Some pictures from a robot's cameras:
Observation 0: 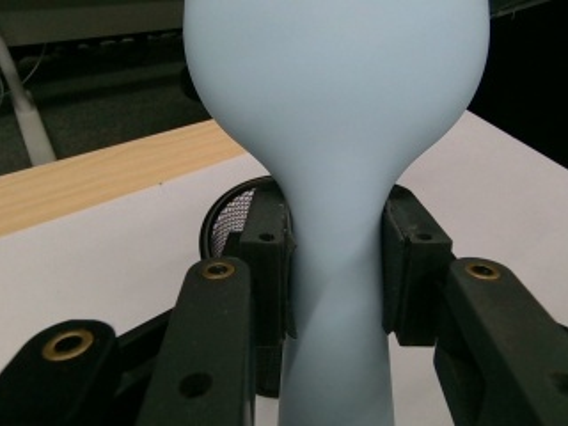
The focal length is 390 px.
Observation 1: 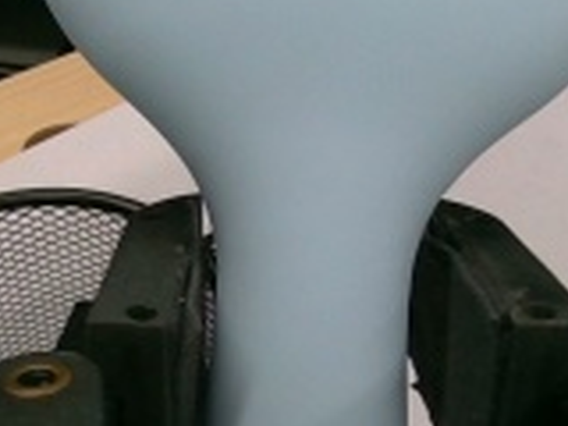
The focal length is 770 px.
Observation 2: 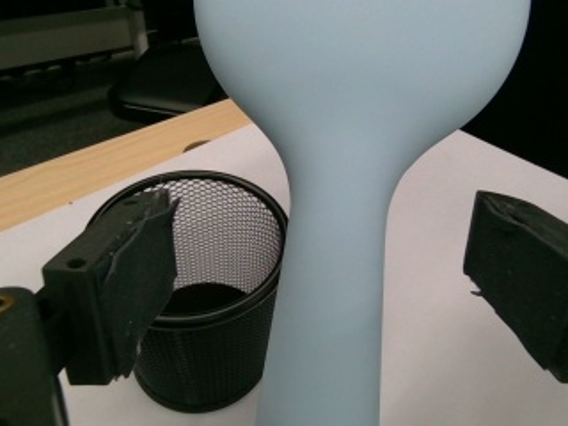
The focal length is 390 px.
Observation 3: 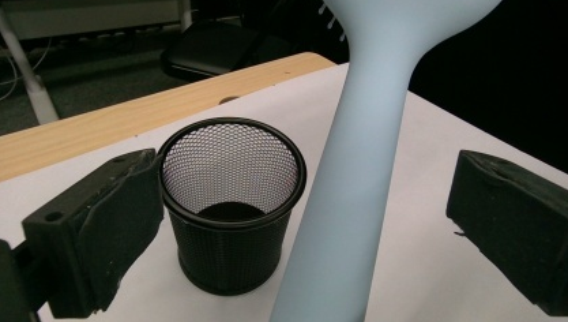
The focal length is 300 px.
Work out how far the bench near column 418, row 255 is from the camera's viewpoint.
Roughly 26.5 centimetres
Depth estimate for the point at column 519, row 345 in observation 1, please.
Roughly 7.3 centimetres
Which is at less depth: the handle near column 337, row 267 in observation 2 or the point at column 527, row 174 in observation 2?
The handle near column 337, row 267 in observation 2
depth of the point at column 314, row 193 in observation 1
Roughly 8.3 centimetres
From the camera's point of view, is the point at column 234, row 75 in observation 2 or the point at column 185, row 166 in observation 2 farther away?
The point at column 185, row 166 in observation 2
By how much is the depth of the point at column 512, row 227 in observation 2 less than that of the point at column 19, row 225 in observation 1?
12.1 centimetres
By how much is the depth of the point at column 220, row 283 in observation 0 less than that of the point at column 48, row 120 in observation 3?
113.6 centimetres
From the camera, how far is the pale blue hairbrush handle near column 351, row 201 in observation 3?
Roughly 10.0 centimetres
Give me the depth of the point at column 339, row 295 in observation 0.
Roughly 9.0 centimetres
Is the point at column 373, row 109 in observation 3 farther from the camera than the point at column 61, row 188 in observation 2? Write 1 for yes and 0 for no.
0
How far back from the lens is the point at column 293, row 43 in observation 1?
Roughly 7.9 centimetres
